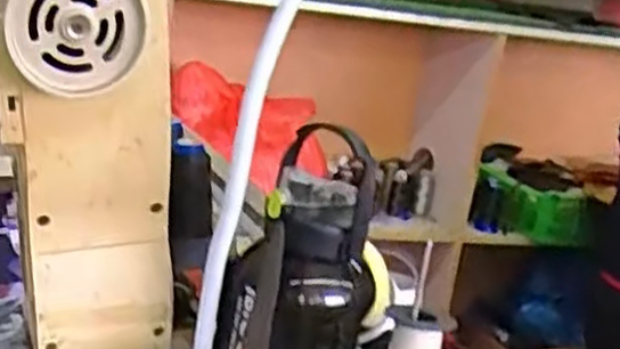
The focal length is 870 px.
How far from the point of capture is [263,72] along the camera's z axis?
70.2 centimetres

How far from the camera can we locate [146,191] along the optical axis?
79.5 cm

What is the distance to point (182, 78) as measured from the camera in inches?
81.40

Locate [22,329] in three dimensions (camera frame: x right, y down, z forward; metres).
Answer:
(-0.309, 0.167, 0.913)

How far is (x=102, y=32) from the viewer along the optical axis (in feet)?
2.279

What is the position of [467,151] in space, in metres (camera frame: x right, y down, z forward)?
(0.461, -0.070, 2.663)

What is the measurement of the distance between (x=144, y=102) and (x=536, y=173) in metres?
2.075

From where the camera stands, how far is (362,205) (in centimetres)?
75.5

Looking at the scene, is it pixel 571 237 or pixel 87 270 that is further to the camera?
pixel 571 237

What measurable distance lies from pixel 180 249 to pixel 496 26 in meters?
1.542

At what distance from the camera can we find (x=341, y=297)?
2.539 ft

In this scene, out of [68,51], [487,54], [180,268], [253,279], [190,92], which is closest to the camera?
[68,51]

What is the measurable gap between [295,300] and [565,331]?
200.8cm

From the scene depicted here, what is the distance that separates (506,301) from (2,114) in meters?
2.066

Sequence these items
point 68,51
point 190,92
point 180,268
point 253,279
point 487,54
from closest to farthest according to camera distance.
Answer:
point 68,51 < point 253,279 < point 180,268 < point 190,92 < point 487,54

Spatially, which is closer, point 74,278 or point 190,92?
point 74,278

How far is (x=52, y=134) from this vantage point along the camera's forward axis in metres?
0.722

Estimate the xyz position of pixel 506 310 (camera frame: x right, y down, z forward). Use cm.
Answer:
(55.6, 39.0, 261.2)

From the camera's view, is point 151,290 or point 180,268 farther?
point 180,268

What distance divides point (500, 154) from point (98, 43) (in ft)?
6.925

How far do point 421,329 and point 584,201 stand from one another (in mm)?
1774

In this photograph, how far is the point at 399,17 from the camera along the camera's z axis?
2.221 meters

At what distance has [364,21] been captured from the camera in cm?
219.1
